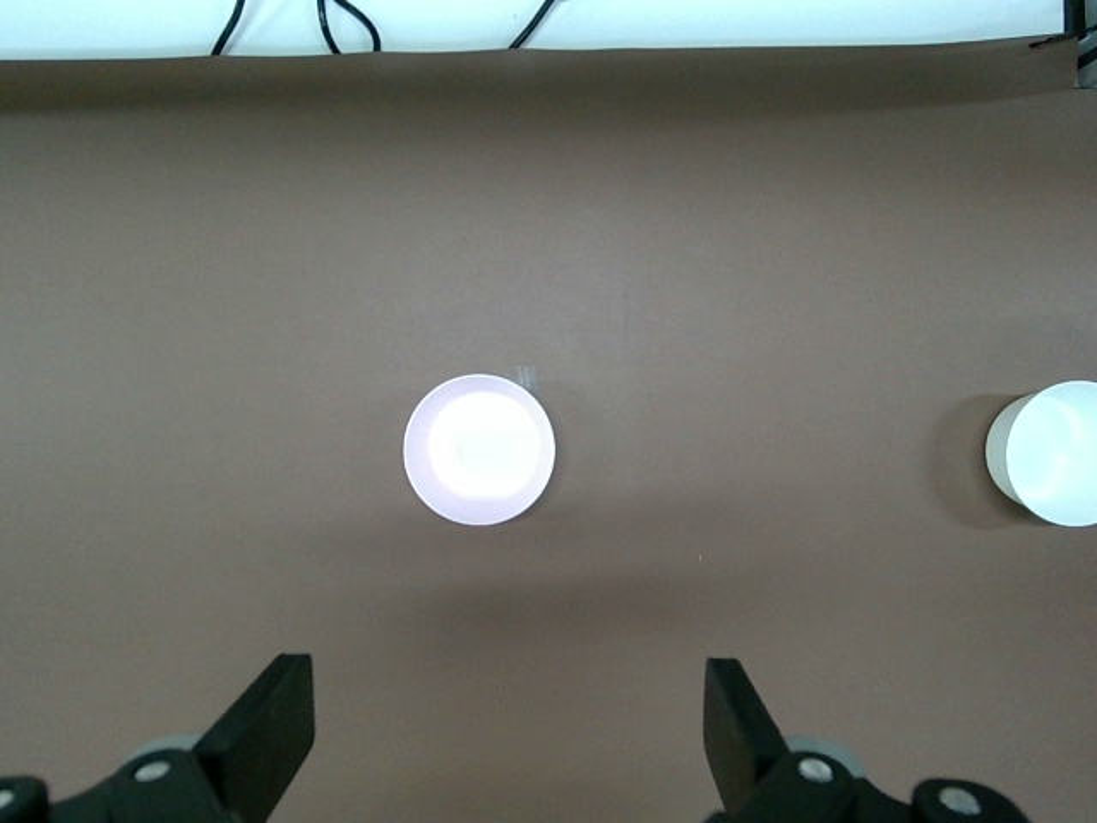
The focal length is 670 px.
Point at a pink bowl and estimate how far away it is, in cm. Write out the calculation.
Location: (480, 448)
Edge pixels: (403, 450), (556, 450)
Apparent size = 556 - 403 = 153 px
Actual size: about 12.8 cm
Distance from the camera = focal length * actual size / apparent size = 670 * 12.8 / 153 = 56.1 cm
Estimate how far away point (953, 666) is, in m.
0.579
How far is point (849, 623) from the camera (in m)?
0.577
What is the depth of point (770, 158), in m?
0.562
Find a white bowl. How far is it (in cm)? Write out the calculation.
Location: (1049, 451)
Edge pixels: (1040, 391), (1040, 516)
Apparent size = 516 - 391 = 125 px
Actual size: about 10.2 cm
Distance from the camera = focal length * actual size / apparent size = 670 * 10.2 / 125 = 54.7 cm
